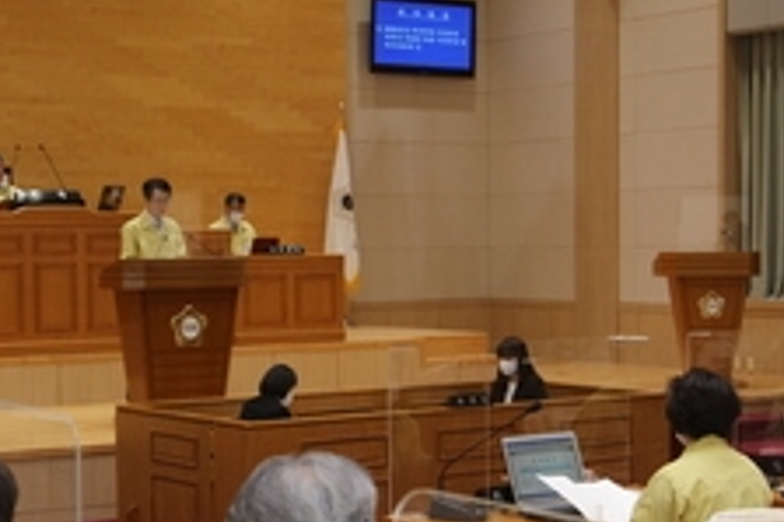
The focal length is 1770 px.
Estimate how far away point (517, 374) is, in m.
8.289
